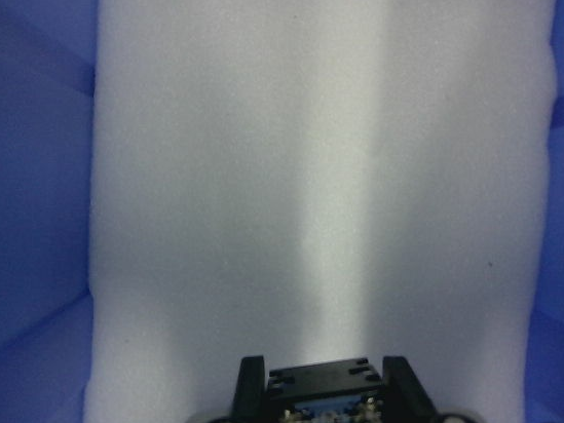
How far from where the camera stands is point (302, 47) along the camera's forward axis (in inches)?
7.41

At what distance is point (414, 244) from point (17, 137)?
146 millimetres

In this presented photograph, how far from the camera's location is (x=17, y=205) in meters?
0.14

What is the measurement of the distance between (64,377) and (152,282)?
0.148 feet

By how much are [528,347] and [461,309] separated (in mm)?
33

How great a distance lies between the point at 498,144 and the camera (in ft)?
0.64

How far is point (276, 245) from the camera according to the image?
0.634 feet

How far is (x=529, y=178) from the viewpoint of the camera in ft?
0.64

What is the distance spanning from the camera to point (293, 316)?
0.20 m

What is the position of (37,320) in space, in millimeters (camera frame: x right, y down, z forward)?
(-77, 34, 150)

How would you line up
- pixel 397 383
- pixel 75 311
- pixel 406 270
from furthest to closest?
1. pixel 406 270
2. pixel 75 311
3. pixel 397 383

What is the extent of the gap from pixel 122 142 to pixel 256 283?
77 millimetres

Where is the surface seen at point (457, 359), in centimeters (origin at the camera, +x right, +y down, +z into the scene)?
(7.4, 6.2, 19.9)

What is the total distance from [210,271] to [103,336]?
50mm

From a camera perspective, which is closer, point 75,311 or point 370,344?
point 75,311

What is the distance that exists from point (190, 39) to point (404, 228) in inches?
4.45

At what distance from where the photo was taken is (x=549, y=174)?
194mm

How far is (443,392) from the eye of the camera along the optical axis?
200mm

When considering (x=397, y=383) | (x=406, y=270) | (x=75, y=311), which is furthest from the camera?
(x=406, y=270)

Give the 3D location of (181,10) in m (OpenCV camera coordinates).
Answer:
(-0.039, -0.077, 0.185)

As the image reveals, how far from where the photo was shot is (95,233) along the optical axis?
18.9 cm

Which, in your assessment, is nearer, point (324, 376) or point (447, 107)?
point (324, 376)
